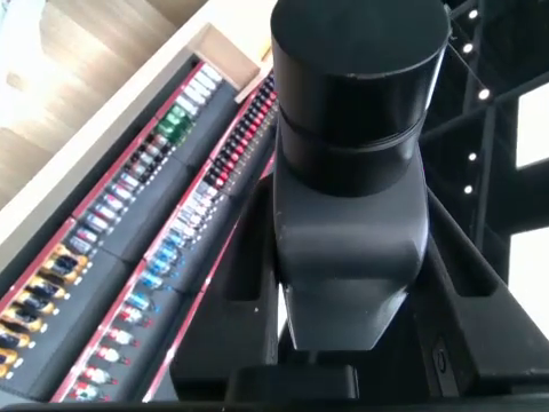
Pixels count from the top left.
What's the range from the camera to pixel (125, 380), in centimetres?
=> 202.6
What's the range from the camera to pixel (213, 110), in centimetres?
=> 253.3
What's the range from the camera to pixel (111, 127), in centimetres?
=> 64.3
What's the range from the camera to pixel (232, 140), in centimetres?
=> 258.6
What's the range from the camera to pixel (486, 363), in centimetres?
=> 6.3
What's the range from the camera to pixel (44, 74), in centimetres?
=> 73.9
